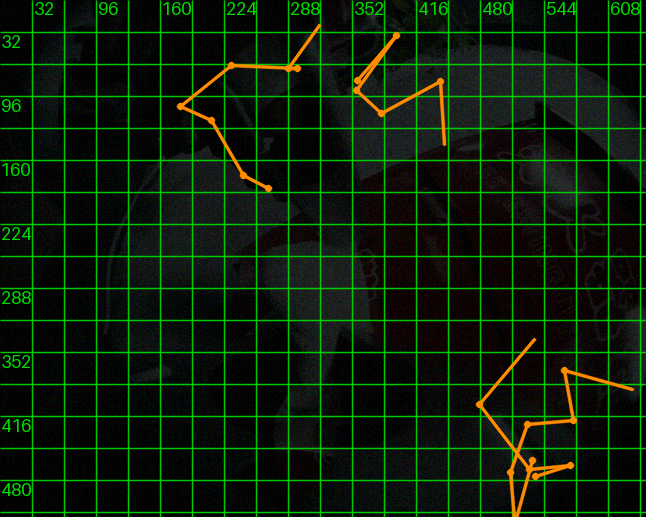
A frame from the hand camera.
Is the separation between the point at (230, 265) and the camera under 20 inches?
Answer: yes
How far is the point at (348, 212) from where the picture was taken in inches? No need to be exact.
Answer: 3 inches
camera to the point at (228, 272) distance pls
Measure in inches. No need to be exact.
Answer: 11 inches
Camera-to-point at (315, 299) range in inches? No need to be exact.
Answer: 4 inches
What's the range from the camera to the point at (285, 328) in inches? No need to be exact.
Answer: 3 inches
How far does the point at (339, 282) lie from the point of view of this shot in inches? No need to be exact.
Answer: 4 inches
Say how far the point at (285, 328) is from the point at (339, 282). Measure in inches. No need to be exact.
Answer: 2 inches
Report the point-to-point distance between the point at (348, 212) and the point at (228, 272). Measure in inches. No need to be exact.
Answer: 12 inches
